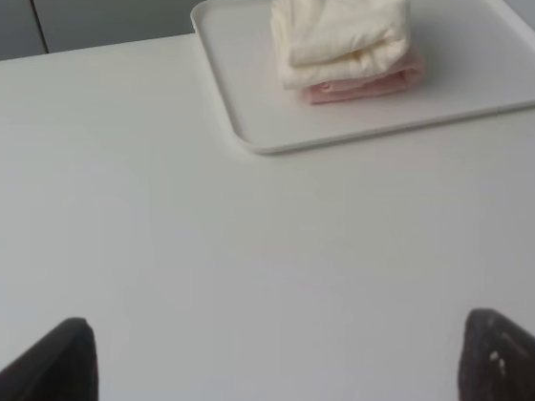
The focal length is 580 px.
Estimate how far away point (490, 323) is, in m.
0.099
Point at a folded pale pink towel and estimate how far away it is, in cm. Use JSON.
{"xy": [366, 86], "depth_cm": 60.3}
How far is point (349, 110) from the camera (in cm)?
59.6
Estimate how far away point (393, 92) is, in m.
0.613
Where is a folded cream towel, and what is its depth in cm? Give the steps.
Location: (342, 20)
Endpoints: (272, 37), (408, 19)
Apparent span = √((408 - 272)² + (37 - 19)²) = 137 px
Real span ≈ 12.9 cm
Distance = focal length · real span / apparent span = 580 · 12.9 / 137 = 54.6 cm
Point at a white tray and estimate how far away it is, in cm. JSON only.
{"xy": [481, 58], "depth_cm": 66.2}
